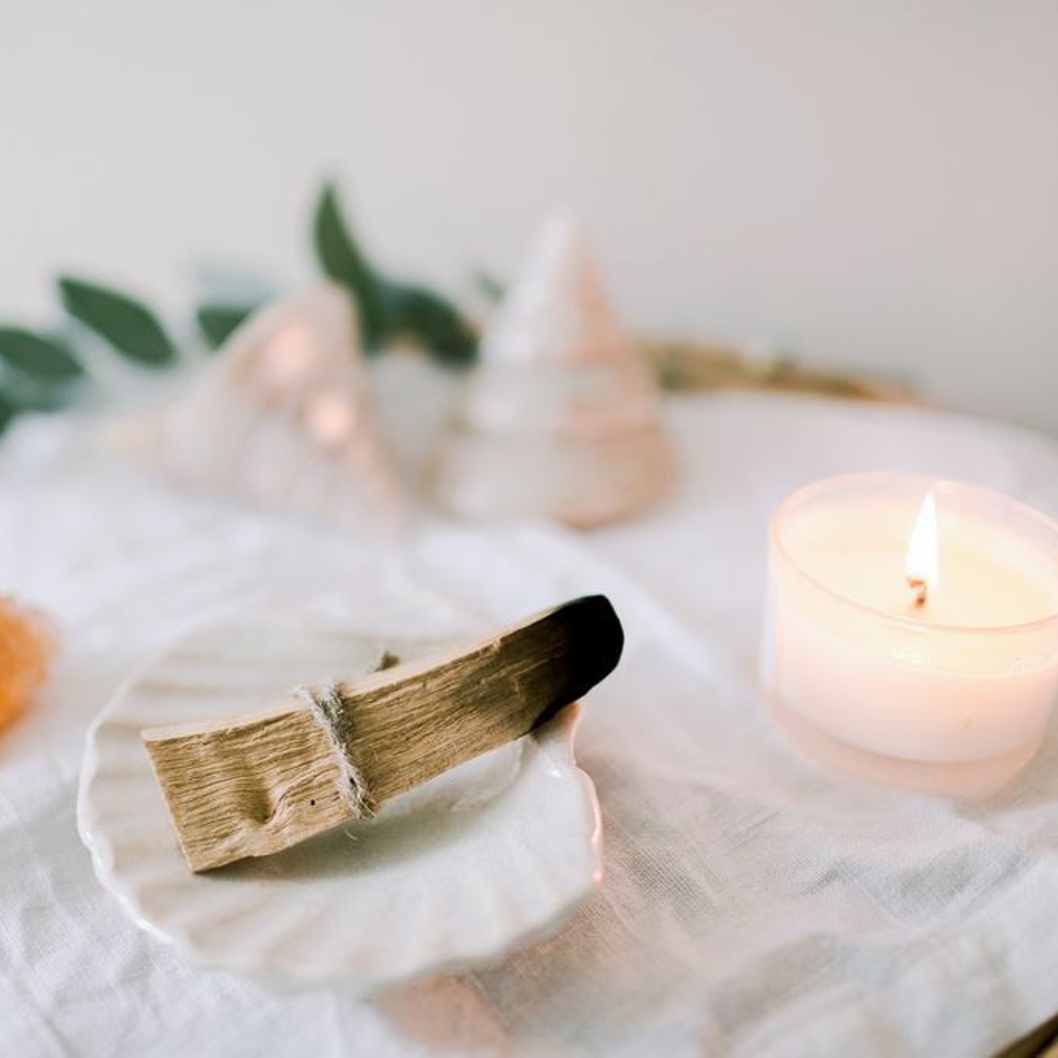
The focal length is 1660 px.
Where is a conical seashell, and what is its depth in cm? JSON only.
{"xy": [556, 402], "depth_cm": 48.2}
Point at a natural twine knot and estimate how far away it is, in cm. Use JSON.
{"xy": [342, 736], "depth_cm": 34.6}
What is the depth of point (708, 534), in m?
0.48
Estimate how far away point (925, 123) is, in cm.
51.4
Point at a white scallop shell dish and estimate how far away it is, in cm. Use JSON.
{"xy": [351, 872], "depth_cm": 34.1}
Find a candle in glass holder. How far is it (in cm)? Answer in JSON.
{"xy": [919, 630], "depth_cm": 35.7}
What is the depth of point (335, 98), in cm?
60.1
